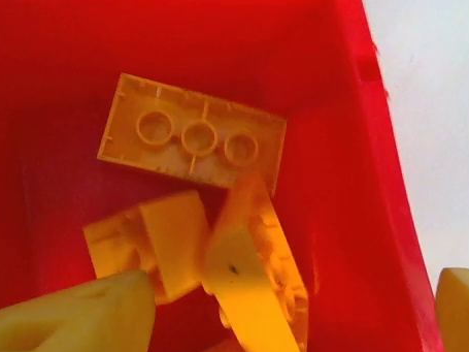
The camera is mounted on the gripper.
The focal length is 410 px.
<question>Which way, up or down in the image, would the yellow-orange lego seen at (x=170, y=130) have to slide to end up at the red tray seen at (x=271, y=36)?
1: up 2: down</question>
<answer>1</answer>
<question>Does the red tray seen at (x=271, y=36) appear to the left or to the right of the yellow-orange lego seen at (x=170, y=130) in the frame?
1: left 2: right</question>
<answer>2</answer>
